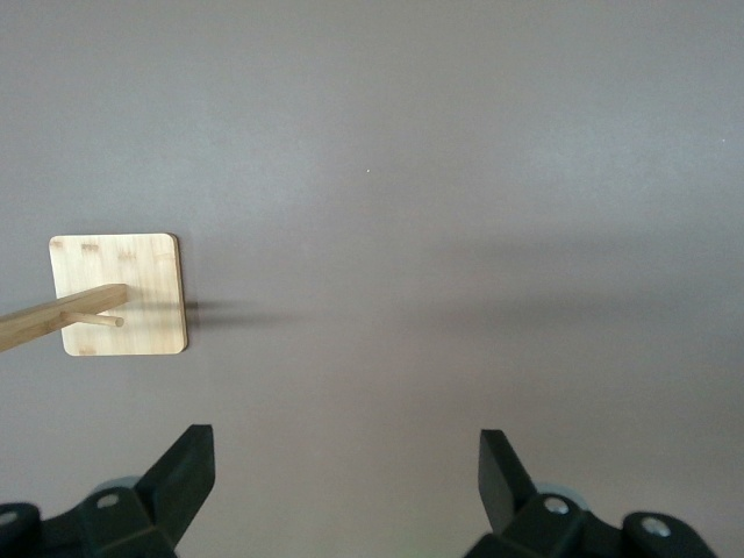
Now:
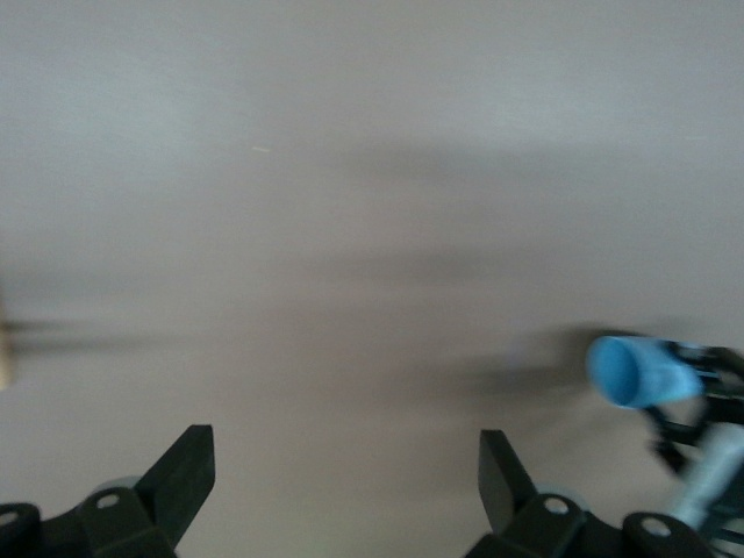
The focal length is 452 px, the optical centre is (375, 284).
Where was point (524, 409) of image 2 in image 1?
[591, 391]
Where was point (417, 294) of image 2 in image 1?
[489, 283]
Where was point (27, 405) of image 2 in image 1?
[196, 366]
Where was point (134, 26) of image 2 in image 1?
[287, 97]
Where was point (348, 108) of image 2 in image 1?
[430, 141]
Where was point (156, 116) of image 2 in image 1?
[297, 154]
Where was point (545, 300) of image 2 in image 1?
[600, 289]
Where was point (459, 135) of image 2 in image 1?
[516, 156]
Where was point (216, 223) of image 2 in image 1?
[335, 228]
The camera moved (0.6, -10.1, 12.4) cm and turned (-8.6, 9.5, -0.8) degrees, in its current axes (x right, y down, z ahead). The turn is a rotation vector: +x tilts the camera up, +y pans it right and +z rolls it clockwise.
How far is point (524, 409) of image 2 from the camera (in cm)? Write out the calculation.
Same point in image 1: (591, 391)
Lens distortion: small
Corrected for the turn = (591, 391) rotated by (8.6, -9.5, 0.8) degrees = (500, 319)
Shift in y = 319 - 409 = -90 px
Pixels from centre = 319 - 284 = 35 px
Depth = (focal length * move down - pixels from centre * move ahead) / shift = (452 * (-10.1) - 35 * 12.4) / (-90) = (-4565.2 - 434) / (-90) = -4999.2 / (-90) = 55.5 cm
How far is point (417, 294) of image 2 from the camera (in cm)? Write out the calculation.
Same point in image 1: (489, 283)
Lens distortion: small
Corrected for the turn = (489, 283) rotated by (8.6, -9.5, 0.8) degrees = (413, 216)
Shift in y = 216 - 294 = -78 px
Pixels from centre = 216 - 284 = -68 px
Depth = (focal length * move down - pixels from centre * move ahead) / shift = (452 * (-10.1) - (-68) * 12.4) / (-78) = (-4565.2 - (-843.2)) / (-78) = -3722 / (-78) = 47.7 cm
